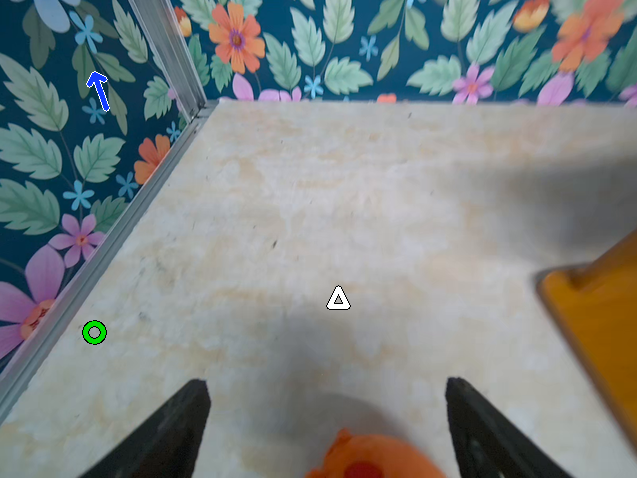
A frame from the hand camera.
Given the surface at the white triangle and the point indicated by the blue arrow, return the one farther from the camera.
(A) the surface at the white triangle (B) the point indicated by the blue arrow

(B)

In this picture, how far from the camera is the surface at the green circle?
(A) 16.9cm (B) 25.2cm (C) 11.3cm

(B)

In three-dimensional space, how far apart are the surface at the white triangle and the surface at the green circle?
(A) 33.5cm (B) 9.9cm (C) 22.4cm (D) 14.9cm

(C)

